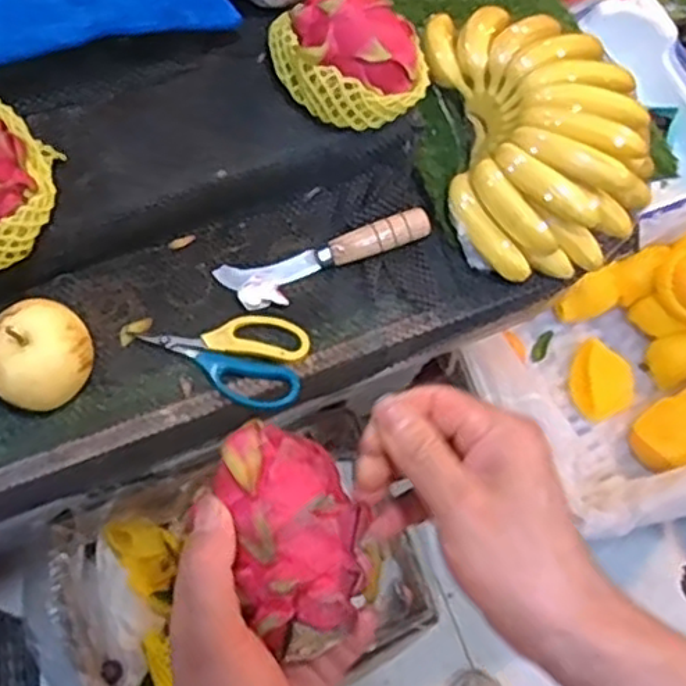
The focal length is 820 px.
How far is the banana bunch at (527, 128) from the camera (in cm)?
69.5
